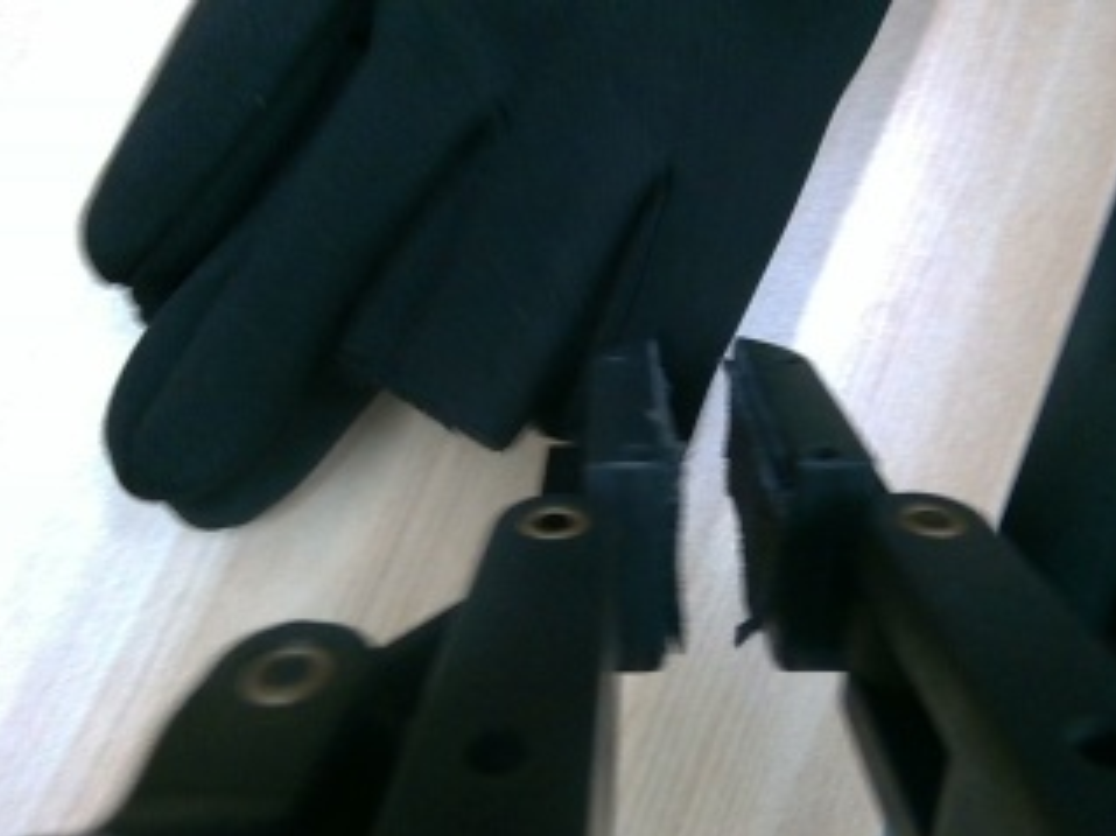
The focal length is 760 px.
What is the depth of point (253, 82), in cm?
12.2
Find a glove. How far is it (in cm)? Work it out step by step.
Location: (439, 194)
Edge pixels: (96, 264), (764, 264)
Apparent size = 764 - 96 = 668 px
Real size ≈ 11.2 cm
Distance from the camera = focal length * real size / apparent size = 760 * 11.2 / 668 = 12.7 cm
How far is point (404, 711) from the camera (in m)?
0.064
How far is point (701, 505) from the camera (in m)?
0.146
